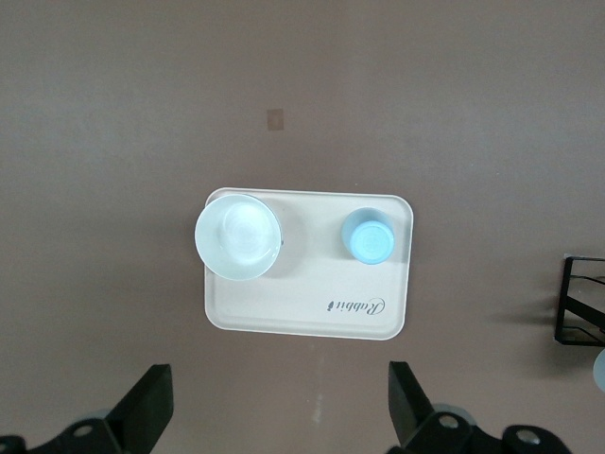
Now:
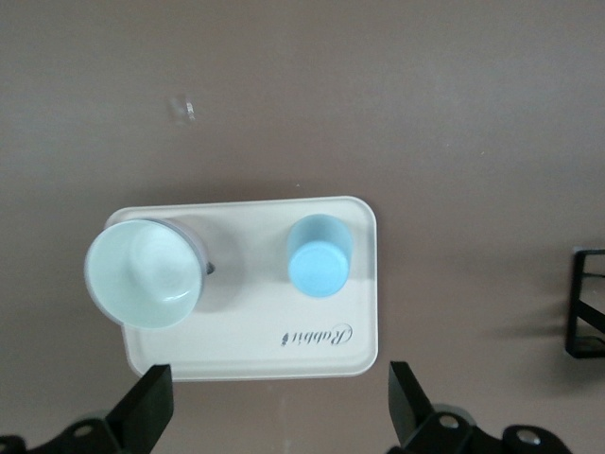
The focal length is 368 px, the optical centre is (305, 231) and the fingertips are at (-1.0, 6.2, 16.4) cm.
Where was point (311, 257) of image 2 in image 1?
[369, 231]
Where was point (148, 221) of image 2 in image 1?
[245, 196]
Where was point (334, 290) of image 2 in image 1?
[381, 260]
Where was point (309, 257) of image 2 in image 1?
[367, 231]
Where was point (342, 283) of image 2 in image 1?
[387, 256]
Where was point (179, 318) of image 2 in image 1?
[254, 275]
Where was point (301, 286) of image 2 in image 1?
[357, 253]
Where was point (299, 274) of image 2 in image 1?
[358, 243]
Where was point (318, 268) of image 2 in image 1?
[373, 239]
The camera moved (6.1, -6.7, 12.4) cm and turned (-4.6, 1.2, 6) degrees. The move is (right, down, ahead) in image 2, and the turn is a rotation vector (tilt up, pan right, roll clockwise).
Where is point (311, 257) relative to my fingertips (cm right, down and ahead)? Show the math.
Match in image 1: (369, 231)
Lens distortion: small
With the camera's turn undone = (369, 231) rotated by (4.6, -1.2, -6) degrees = (359, 195)
Shift in y = 195 - 257 = -62 px
Pixels from centre = 195 - 231 = -36 px
Depth = (focal length × move down - pixels from centre × move ahead) / shift = (368 × (-6.7) - (-36) × 12.4) / (-62) = (-2465.6 - (-446.4)) / (-62) = -2019.2 / (-62) = 32.6 cm
Right of the camera = (x - centre x) × depth / focal length = (311 - 305) × 32.6 / 368 = 0.5 cm
Down from the camera = (y - centre y) × depth / focal length = (257 - 231) × 32.6 / 368 = 2.3 cm
From the fingertips = (right, down, depth) - fingertips = (0.5, 2.3, 32.6) - (-1.0, 6.2, 16.4) = (1.5, -3.9, 16.2) cm
Is that point where the fingertips would close? no
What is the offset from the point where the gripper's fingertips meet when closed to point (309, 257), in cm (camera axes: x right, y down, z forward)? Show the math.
Match in image 1: (367, 231)
Lens distortion: small
With the camera's turn undone = (367, 231) rotated by (4.6, -1.2, -6) degrees = (357, 195)
Shift in y = 195 - 257 = -62 px
Pixels from centre = 195 - 231 = -36 px
Depth = (focal length × move down - pixels from centre × move ahead) / shift = (368 × (-6.7) - (-36) × 12.4) / (-62) = (-2465.6 - (-446.4)) / (-62) = -2019.2 / (-62) = 32.6 cm
Right of the camera = (x - centre x) × depth / focal length = (309 - 305) × 32.6 / 368 = 0.4 cm
Down from the camera = (y - centre y) × depth / focal length = (257 - 231) × 32.6 / 368 = 2.3 cm
From the fingertips = (right, down, depth) - fingertips = (0.4, 2.3, 32.6) - (-1.0, 6.2, 16.4) = (1.4, -3.9, 16.2) cm
Is that point where the fingertips would close? no
